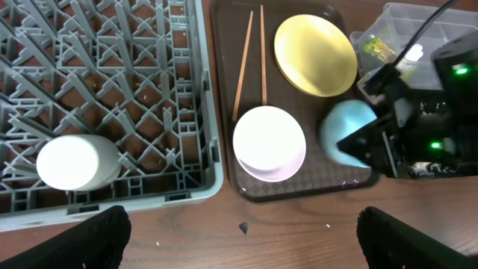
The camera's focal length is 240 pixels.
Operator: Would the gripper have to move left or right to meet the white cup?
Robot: Measured against the claw, the white cup lies left.
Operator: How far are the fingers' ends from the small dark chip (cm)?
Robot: The distance from the fingertips to the small dark chip is 30.5 cm.
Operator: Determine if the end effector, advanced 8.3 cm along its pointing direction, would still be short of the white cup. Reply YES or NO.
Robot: YES.
